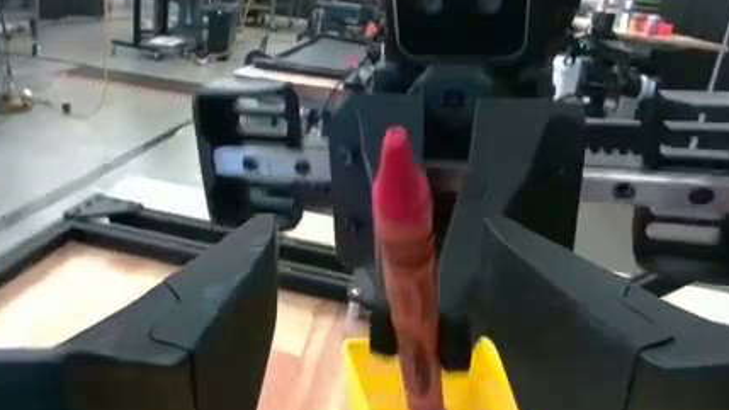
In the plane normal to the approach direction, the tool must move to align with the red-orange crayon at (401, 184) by zero centimetres to the right and two centimetres up.
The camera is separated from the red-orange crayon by nine centimetres.
